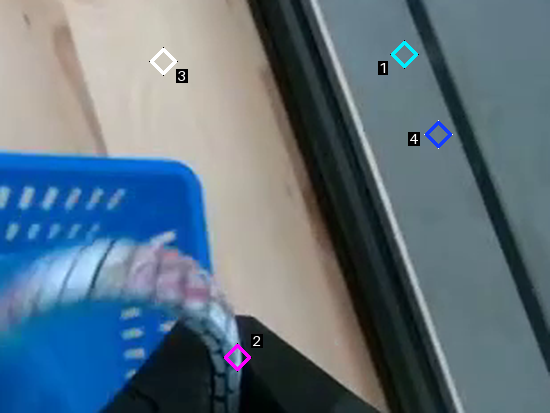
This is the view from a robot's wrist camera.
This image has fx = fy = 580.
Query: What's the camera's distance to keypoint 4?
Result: About 1.750 m
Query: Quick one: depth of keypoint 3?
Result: About 0.250 m
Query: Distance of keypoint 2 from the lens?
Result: About 0.088 m
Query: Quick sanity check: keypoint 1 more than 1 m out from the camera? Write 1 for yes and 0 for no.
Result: 1
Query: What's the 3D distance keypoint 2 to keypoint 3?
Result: About 0.188 m
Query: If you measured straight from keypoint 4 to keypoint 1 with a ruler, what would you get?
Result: About 0.252 m
